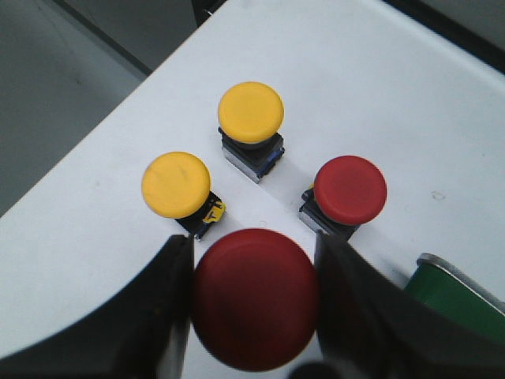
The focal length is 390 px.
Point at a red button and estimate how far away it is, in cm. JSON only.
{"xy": [256, 287], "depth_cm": 10.5}
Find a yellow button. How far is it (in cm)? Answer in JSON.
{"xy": [251, 110], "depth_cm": 22.3}
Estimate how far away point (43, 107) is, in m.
1.175
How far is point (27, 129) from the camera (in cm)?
115.2
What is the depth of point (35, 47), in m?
1.243
